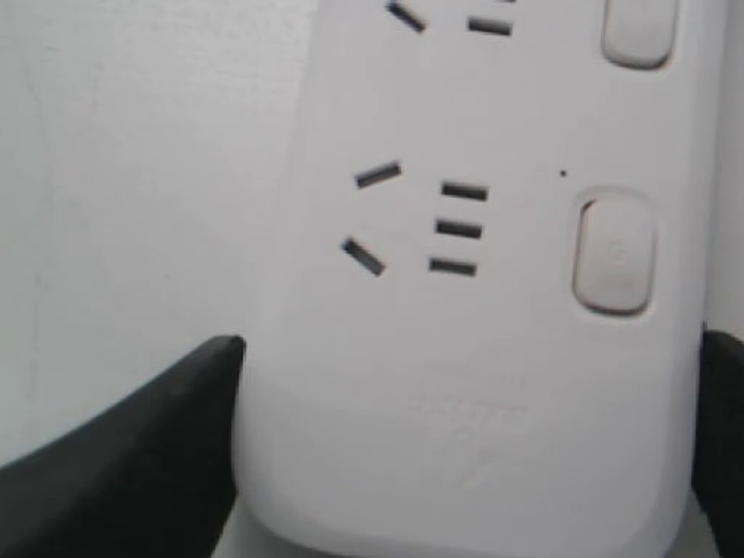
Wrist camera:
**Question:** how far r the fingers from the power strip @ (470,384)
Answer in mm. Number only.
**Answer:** 23

